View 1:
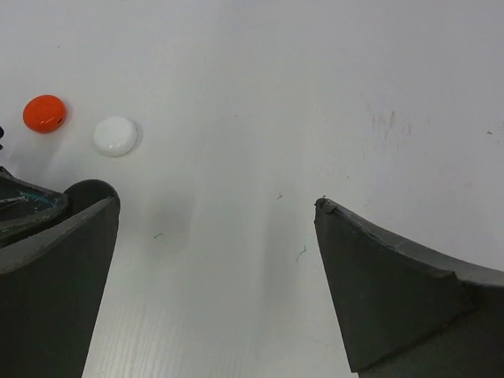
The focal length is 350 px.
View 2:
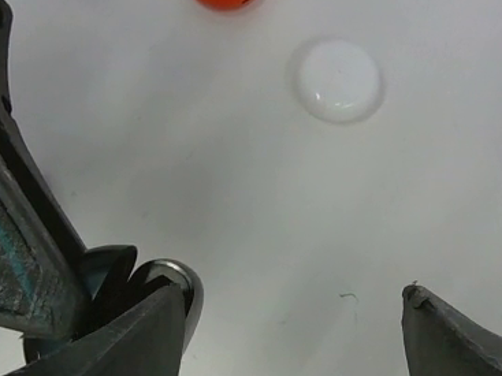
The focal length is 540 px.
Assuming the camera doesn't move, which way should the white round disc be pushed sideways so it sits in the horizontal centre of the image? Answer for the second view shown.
left
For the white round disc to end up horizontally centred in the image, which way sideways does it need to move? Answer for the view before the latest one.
right
